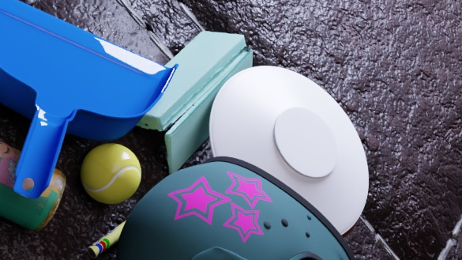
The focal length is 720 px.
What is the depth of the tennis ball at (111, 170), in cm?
78.0
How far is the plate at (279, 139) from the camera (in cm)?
85.3
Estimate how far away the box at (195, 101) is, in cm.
88.0
